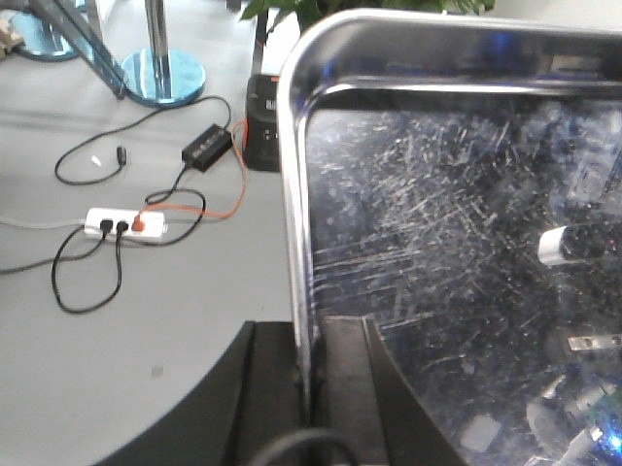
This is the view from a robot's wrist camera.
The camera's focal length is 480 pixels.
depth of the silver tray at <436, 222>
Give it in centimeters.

15.1 cm from the camera.

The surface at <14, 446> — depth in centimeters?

Somewhere near 108.1 cm.

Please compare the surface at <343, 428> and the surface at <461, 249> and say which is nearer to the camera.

Closer: the surface at <343, 428>

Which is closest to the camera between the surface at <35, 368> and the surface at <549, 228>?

That would be the surface at <549, 228>.

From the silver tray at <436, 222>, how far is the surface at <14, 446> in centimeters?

It comes to 126.7 cm.

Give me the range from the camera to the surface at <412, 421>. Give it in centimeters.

Looks like 7.7 cm.

